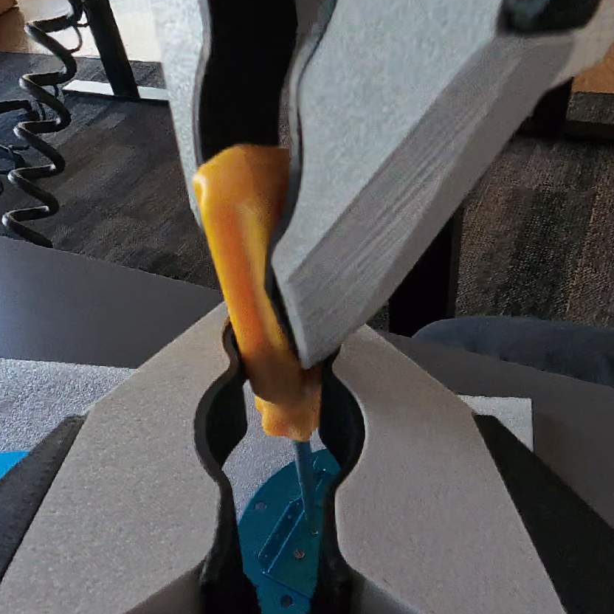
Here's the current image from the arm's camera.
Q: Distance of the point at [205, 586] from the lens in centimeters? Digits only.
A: 6.7
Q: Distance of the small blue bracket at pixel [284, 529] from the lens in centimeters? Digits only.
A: 19.7
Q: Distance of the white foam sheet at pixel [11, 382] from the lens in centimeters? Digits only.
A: 26.9
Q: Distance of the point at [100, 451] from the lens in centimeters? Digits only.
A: 8.6
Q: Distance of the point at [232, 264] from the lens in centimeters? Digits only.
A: 9.3
